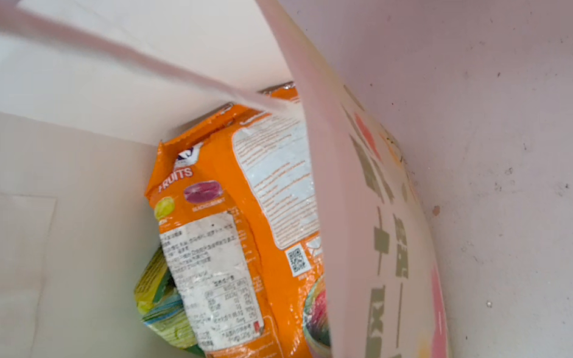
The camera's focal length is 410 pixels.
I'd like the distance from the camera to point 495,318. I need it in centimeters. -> 29.4 cm.
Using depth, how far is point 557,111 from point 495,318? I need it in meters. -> Looks like 0.157 m.
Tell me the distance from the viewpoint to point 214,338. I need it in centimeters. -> Maybe 21.3 cm.
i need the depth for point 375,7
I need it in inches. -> 14.5 in, roughly.
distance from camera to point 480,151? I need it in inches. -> Its depth is about 12.3 in.
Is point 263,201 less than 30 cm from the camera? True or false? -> True.
